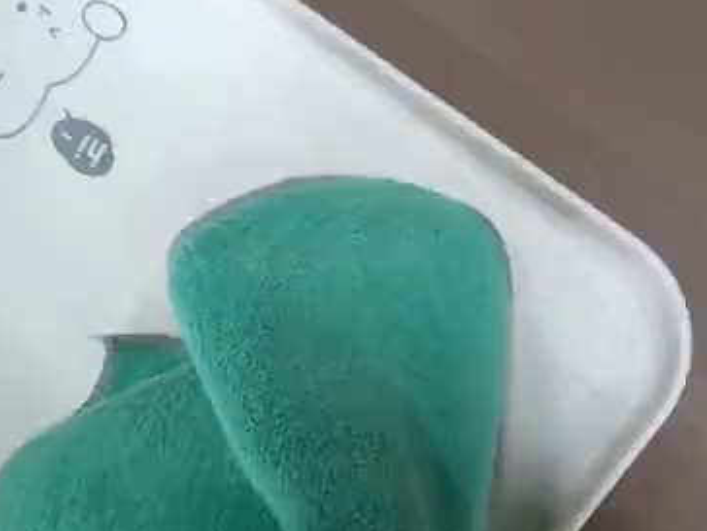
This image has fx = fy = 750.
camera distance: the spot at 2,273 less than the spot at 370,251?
No.
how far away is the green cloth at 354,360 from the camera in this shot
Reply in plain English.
The green cloth at 354,360 sits 167 millimetres from the camera.
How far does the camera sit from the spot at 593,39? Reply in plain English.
The z-distance from the camera to the spot at 593,39 is 222 millimetres.
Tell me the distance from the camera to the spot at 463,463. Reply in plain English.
Judging by eye, the spot at 463,463 is 170 millimetres from the camera.
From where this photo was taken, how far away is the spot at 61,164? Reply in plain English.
The spot at 61,164 is at a depth of 273 millimetres.
